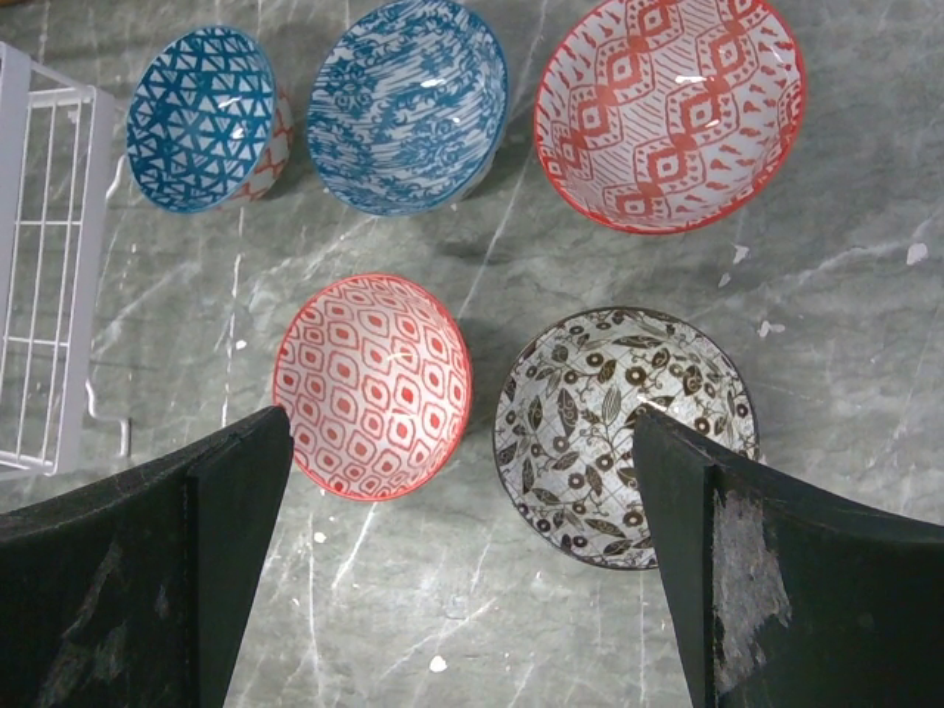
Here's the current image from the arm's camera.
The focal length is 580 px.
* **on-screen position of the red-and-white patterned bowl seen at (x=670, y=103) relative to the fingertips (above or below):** Above
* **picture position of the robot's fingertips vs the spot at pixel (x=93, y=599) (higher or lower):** Higher
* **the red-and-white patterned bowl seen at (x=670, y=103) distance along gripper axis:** 8.3 in
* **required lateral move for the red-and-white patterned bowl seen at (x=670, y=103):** Right
